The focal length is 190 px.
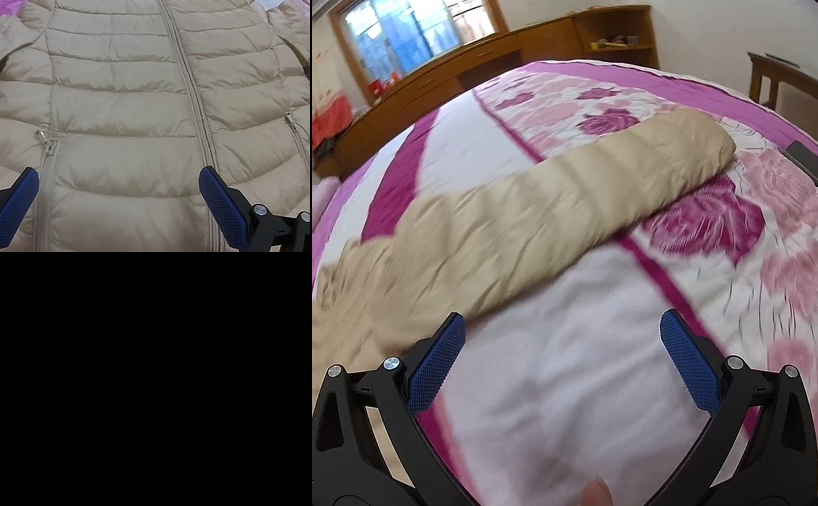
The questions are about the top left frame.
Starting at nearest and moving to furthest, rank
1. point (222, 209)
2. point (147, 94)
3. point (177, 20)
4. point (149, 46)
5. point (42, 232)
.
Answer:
point (222, 209) < point (42, 232) < point (147, 94) < point (149, 46) < point (177, 20)

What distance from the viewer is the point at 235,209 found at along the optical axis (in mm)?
75

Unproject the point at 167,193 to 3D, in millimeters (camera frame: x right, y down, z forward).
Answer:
(11, 50, 139)

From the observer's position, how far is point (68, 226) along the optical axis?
119 millimetres

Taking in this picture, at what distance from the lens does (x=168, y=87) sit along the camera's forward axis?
0.608 feet

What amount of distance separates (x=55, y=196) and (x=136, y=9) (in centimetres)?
25.8

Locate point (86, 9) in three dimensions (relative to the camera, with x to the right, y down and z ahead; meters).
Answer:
(-0.092, -0.171, 0.232)

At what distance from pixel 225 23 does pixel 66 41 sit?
0.222 metres

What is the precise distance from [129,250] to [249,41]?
0.276 m

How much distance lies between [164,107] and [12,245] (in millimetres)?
178

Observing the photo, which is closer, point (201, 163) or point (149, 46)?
point (201, 163)

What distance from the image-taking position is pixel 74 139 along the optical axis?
152mm

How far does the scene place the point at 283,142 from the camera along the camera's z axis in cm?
17.3

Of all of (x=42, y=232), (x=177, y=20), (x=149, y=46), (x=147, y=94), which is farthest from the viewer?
(x=177, y=20)

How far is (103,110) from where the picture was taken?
16.5 cm

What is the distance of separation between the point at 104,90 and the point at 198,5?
8.40 inches

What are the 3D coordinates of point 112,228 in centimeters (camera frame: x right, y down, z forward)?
(-2.7, 7.4, 12.2)

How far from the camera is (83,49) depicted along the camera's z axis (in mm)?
197

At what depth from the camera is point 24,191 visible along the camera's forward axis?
0.256 feet

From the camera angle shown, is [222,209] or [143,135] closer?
[222,209]

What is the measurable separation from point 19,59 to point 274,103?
11.62 inches

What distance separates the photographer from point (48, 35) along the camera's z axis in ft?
0.660

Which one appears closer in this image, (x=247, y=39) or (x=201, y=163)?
(x=201, y=163)
